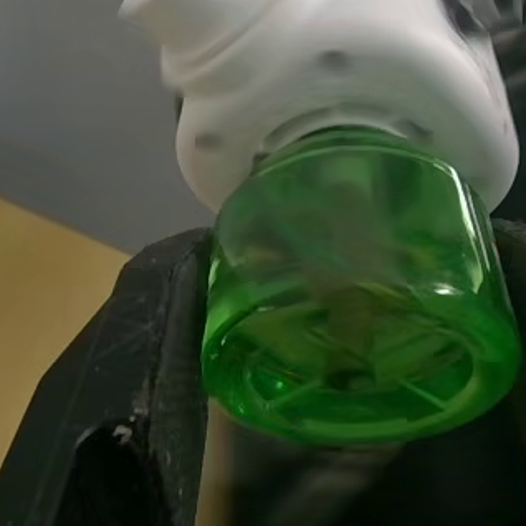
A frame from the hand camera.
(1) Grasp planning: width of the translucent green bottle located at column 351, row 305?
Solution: I'd estimate 3.9cm.
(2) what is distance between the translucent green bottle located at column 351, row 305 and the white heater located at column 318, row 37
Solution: Somewhere around 3.9cm.
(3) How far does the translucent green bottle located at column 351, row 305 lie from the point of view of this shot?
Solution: Looks like 7.9cm.
